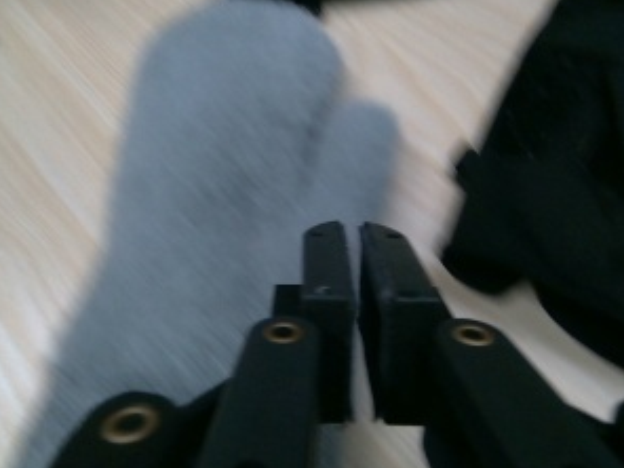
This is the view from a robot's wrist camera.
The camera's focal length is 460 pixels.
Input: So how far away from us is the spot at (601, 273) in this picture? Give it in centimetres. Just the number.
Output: 13.9
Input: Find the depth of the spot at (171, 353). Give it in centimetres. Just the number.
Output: 12.4
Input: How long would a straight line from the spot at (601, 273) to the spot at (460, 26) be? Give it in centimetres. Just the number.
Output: 13.5
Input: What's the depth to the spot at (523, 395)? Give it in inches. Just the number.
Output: 2.2
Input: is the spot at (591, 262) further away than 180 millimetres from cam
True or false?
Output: False
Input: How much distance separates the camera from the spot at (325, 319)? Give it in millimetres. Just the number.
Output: 76
